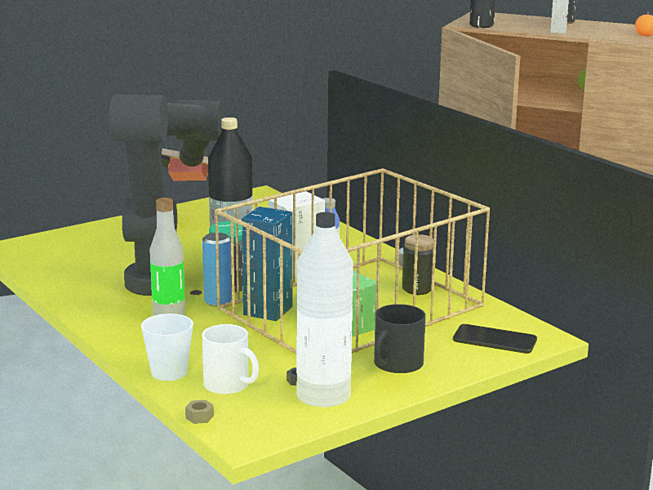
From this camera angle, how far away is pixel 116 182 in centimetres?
442.2

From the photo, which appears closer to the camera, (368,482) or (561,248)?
(561,248)

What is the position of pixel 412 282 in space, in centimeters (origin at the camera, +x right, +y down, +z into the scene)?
(16.7, 7.2, 233.5)

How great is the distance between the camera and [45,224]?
4.376 m

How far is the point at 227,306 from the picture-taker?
2.289 metres

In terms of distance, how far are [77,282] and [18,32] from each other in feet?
6.488

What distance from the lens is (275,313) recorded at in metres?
2.222

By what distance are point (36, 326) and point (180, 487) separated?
3.864ft

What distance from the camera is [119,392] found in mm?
3733

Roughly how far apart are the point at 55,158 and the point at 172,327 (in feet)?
7.920

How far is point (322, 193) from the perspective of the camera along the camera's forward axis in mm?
4757

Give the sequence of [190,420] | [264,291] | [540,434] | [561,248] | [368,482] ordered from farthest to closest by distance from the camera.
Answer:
[368,482] > [540,434] > [561,248] > [264,291] > [190,420]

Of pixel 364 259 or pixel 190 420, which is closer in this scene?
pixel 190 420

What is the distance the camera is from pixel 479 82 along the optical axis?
11.596ft

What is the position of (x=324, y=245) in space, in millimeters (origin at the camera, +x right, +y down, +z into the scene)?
(-3, 1, 1849)

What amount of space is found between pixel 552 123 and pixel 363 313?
6.592ft

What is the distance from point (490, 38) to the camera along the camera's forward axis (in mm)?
3972
